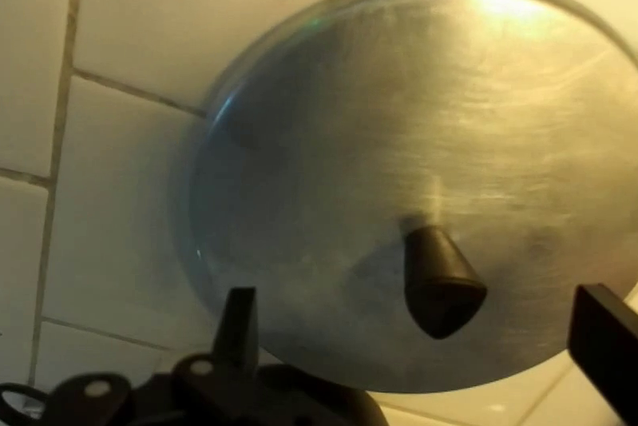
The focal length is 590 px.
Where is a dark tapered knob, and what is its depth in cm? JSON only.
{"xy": [444, 287], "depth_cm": 15.1}
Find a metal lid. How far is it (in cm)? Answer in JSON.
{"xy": [441, 105], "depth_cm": 15.9}
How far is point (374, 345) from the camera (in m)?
0.213
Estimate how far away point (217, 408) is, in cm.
10.1
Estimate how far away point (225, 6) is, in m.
0.171
